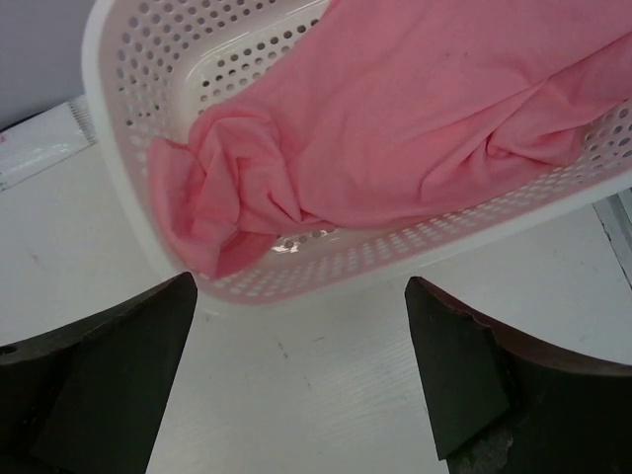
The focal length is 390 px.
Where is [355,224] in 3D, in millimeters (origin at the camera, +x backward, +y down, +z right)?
(-294, -14, 30)

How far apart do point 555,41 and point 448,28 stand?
0.073 m

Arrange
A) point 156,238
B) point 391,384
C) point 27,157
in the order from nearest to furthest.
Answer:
point 156,238, point 391,384, point 27,157

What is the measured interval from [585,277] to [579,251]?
2.2 cm

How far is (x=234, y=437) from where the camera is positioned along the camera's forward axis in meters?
0.335

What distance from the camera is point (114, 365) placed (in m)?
0.091

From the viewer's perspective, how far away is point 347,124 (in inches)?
12.04

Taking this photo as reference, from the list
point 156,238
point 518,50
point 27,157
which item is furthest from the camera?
point 27,157

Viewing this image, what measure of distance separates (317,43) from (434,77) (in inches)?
3.68

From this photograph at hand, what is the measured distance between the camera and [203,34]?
1.016 ft

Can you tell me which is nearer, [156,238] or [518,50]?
[156,238]

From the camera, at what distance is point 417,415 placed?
1.056 ft

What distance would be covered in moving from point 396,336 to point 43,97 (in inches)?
14.32

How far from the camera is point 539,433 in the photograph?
0.064 m

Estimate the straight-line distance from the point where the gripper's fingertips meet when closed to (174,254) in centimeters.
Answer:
13.0

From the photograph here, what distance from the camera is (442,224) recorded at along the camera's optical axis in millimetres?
273

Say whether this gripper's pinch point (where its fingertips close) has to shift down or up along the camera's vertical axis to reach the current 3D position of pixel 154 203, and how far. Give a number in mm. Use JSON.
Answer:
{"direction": "up", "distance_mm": 42}

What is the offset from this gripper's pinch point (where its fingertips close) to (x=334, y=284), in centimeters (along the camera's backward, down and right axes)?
(-9.0, 0.9, 1.7)

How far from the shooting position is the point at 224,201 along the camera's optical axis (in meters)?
0.284

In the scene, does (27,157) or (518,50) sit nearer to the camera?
(518,50)

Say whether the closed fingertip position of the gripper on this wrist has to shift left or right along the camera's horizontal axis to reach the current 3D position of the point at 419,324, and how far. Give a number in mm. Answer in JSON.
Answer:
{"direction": "right", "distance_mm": 42}

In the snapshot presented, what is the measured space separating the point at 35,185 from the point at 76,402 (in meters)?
0.346

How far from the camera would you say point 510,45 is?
0.274m

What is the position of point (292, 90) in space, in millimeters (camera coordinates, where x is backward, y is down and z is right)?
(-302, -119, -18)

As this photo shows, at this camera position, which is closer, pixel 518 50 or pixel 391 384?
pixel 518 50

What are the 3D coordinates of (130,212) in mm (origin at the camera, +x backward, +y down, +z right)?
(-243, -19, -117)

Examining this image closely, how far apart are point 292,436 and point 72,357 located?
29.5 centimetres
